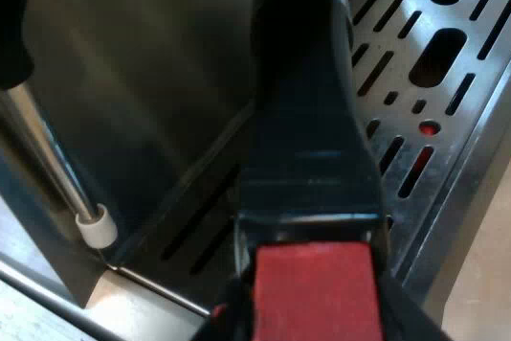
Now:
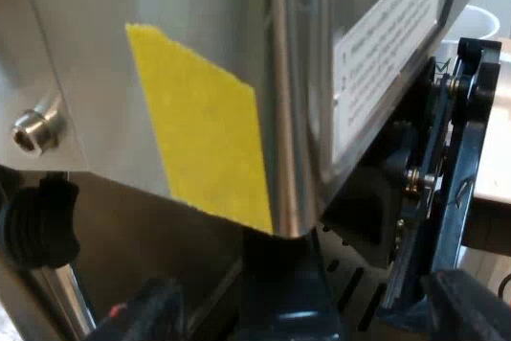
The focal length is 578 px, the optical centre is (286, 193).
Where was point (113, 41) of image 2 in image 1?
out of view
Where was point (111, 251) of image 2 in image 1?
[82, 81]
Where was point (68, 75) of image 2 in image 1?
out of view
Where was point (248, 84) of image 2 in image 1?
out of view
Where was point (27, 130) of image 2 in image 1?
out of view
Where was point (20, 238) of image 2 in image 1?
out of view
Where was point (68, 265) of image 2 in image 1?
[24, 88]
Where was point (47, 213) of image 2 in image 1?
out of view
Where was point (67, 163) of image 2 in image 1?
out of view
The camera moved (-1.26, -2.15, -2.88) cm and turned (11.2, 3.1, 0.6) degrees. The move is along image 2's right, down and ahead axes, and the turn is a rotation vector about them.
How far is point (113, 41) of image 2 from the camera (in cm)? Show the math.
Same point in image 1: out of view, so can't triangulate
Estimated depth ≈ 10.6 cm
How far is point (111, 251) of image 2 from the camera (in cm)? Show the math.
Same point in image 1: (82, 81)
Lens distortion: small
With the camera's turn undone = (82, 81) rotated by (-11.2, -3.1, -0.6) degrees = (50, 197)
Shift in x = 50 - 111 = -61 px
Pixels from centre = 50 - 286 = -236 px
Depth = (focal length · move right - pixels from centre · move ahead) / shift = (578 · (-1.26) - (-236) · (-2.88)) / (-61) = (-728.28 - 679.68) / (-61) = -1407.96 / (-61) = 23.1 cm
